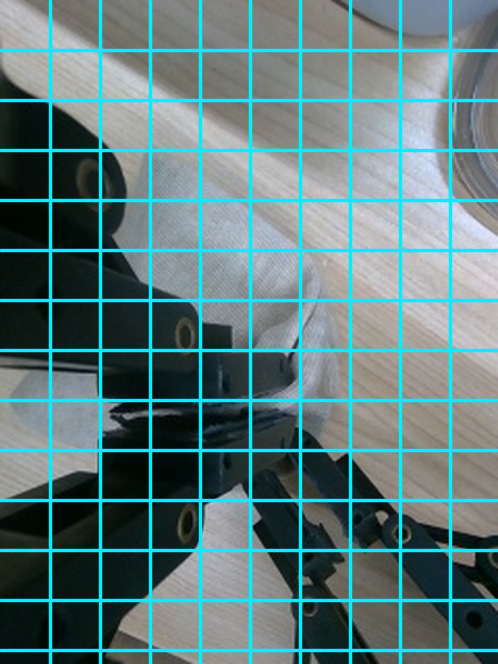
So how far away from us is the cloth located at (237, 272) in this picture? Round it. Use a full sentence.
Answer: The cloth located at (237, 272) appears at a camera distance of 6 in.
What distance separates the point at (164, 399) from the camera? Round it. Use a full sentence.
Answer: From where the picture was taken, the point at (164, 399) is about 3 in away.
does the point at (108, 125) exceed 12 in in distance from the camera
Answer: No.
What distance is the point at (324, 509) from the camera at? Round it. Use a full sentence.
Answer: From the lens, the point at (324, 509) is about 6 in away.
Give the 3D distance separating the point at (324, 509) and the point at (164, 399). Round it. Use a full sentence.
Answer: A string stretched from the point at (324, 509) to the point at (164, 399) would measure 4 in.
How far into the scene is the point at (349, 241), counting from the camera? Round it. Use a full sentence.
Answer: From the viewpoint of this photo, the point at (349, 241) is 6 in away.
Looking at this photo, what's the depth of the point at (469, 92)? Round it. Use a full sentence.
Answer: The point at (469, 92) has a depth from the camera of 6 in.
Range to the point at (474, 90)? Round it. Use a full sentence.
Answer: The point at (474, 90) appears at a camera distance of 6 in.
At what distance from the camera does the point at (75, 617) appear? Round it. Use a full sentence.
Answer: The camera is separated from the point at (75, 617) by 2 in.
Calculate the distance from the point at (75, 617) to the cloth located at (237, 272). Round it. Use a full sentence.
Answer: Between the point at (75, 617) and the cloth located at (237, 272), the distance is 4 in.
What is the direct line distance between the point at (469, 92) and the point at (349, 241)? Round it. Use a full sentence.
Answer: The segment joining the point at (469, 92) and the point at (349, 241) has a length of 2 in.
